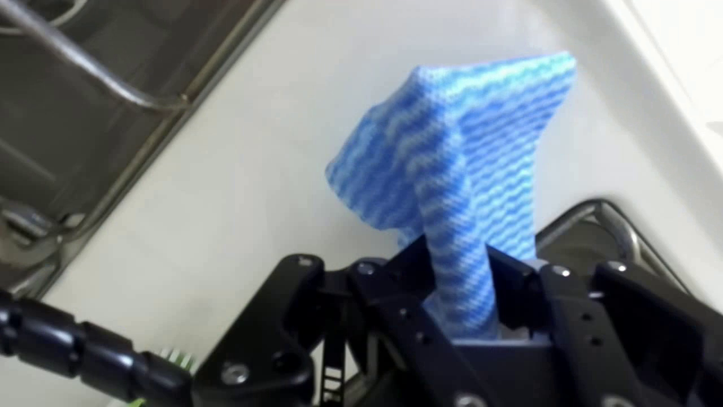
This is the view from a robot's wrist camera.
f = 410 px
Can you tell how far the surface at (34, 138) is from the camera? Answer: Its depth is about 0.210 m.
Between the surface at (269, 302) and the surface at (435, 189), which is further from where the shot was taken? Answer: The surface at (435, 189) sits farther back.
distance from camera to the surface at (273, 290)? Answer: Estimated at 0.111 m.
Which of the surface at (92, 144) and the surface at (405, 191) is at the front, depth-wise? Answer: Should be the surface at (405, 191).
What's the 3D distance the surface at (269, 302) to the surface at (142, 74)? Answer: 0.146 m
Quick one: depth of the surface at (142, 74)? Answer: The surface at (142, 74) sits about 0.193 m away.
